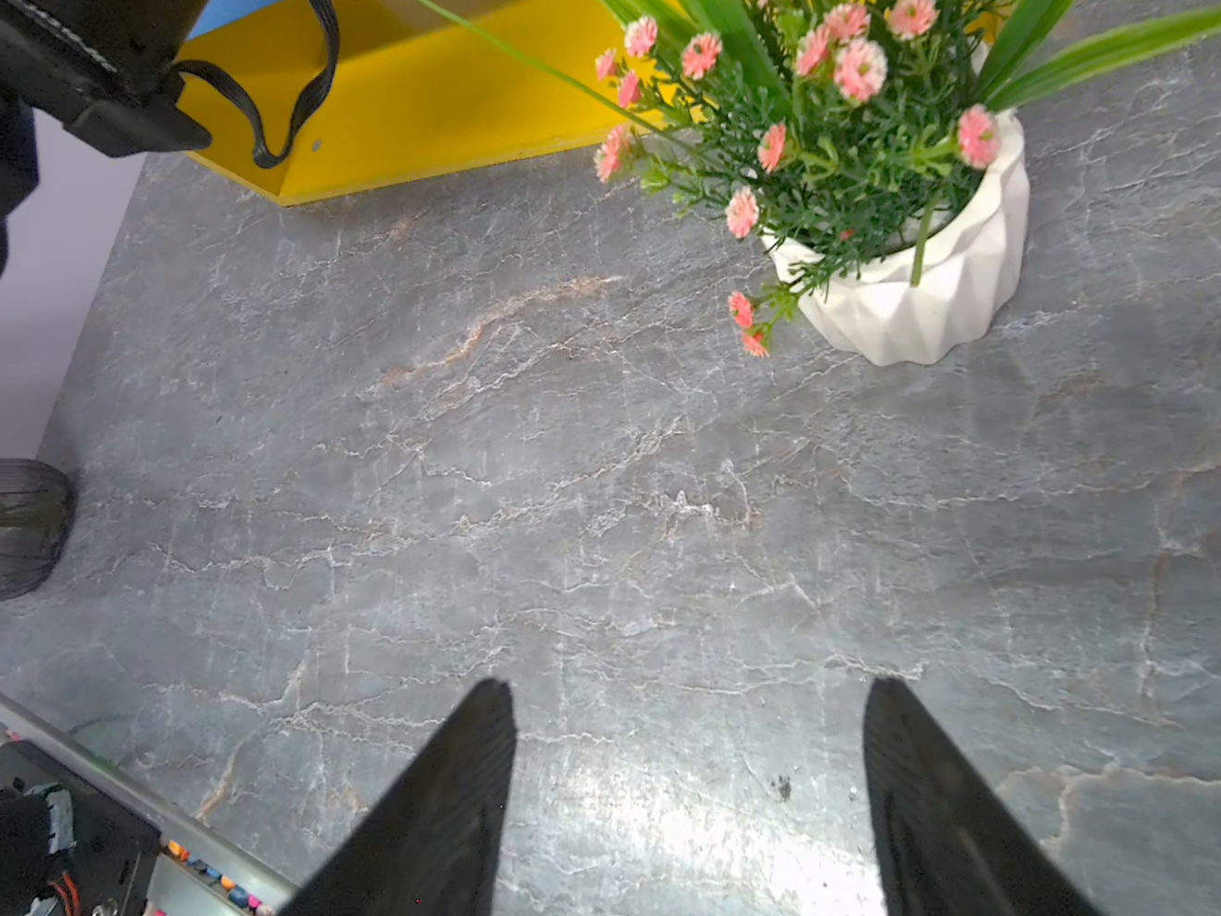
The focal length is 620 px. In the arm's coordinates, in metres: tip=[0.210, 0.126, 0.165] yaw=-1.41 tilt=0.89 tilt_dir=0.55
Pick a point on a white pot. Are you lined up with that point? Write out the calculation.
White pot: pixel (883, 319)
Where the gripper would land if it went straight down: (863, 651)
Gap right in the picture ≈ 0.024 m
Gap up in the picture ≈ 0.097 m
Picture right, in the arm's axes = (cos(yaw), sin(yaw)) = (cos(-1.41), sin(-1.41)) = (0.160, -0.987)
Picture up, in the arm's axes = (-sin(yaw), cos(yaw)) = (0.987, 0.160)
Move = gap right · picture right + gap up · picture up = 0.024 · (0.160, -0.987) + 0.097 · (0.987, 0.160) = (0.100, -0.008) m
Goal = tip + move = (0.210, 0.126) + (0.100, -0.008) = (0.310, 0.118) m
Length of the move = √(0.100² + (-0.008)²) = 0.100 m
Lined up (within 0.02 m)? 0.100 ≥ 0.02, so no
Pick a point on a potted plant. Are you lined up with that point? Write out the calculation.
Potted plant: pixel (821, 73)
Where the gripper would land if it went straight down: (863, 651)
Gap right in the picture ≈ 0.025 m (measured in the arm's xy plane; from this camera angle, the point appears left of the landing spot)
Gap up in the picture ≈ 0.113 m
Picture right, in the arm's axes = (cos(yaw), sin(yaw)) = (cos(-1.41), sin(-1.41)) = (0.160, -0.987)
Picture up, in the arm's axes = (-sin(yaw), cos(yaw)) = (0.987, 0.160)
Move = gap right · picture right + gap up · picture up = 0.025 · (0.160, -0.987) + 0.113 · (0.987, 0.160) = (0.116, -0.007) m
Goal = tip + move = (0.210, 0.126) + (0.116, -0.007) = (0.326, 0.119) m
Length of the move = √(0.116² + (-0.007)²) = 0.116 m
Lined up (within 0.02 m)? 0.116 ≥ 0.02, so no
